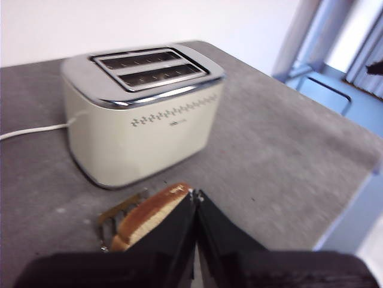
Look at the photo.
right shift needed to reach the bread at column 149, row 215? No.
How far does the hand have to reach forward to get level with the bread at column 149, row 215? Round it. Around 5 inches to go.
